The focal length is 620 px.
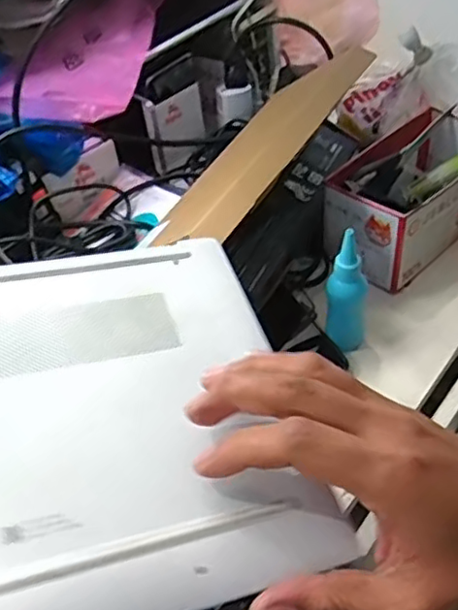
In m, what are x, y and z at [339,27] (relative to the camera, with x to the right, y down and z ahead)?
(0.156, -0.387, 0.906)

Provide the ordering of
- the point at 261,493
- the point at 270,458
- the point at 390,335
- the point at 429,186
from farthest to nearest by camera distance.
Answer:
the point at 429,186 > the point at 390,335 > the point at 261,493 > the point at 270,458

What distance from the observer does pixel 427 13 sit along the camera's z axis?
1420 mm

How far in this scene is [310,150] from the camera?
68.9cm

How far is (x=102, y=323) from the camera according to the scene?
0.360m

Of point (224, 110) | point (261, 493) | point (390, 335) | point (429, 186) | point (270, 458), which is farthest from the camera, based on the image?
point (224, 110)

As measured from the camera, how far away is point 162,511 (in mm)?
273

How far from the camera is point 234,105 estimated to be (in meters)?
0.785

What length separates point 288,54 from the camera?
886 mm

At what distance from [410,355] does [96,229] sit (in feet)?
1.109

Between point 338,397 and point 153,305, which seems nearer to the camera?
point 338,397

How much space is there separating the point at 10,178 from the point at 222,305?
302 millimetres

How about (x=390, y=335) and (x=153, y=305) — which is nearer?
(x=153, y=305)

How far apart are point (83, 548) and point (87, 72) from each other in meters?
0.486

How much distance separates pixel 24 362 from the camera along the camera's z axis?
0.334 meters

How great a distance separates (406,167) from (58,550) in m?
0.529

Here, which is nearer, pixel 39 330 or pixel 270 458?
pixel 270 458

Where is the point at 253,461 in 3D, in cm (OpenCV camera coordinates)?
(1.0, 6.6, 25.7)

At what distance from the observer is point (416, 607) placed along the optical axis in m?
0.245

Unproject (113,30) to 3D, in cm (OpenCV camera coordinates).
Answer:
(-11.9, -28.1, 67.7)

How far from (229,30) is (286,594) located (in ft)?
2.266

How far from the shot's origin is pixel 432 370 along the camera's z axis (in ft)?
1.801

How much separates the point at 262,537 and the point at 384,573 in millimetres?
54
